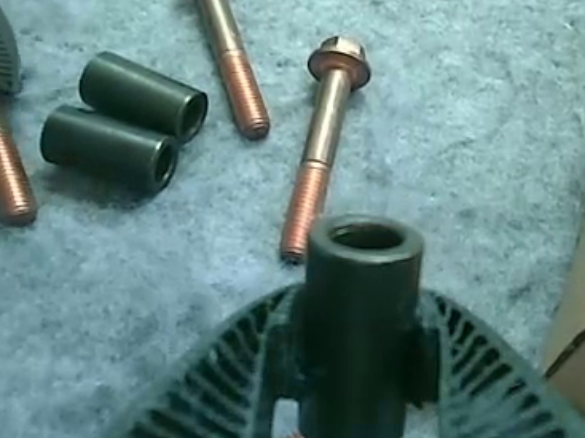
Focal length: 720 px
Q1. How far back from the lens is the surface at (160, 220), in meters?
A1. I'd say 0.215m.

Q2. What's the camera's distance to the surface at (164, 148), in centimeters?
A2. 21.4cm, roughly.

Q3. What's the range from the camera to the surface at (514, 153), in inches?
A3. Looks like 8.7in.

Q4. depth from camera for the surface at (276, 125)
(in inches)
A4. Maybe 9.1in.

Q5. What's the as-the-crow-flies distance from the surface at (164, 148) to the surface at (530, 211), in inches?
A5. It's about 4.3in.

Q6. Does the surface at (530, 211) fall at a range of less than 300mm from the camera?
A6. yes

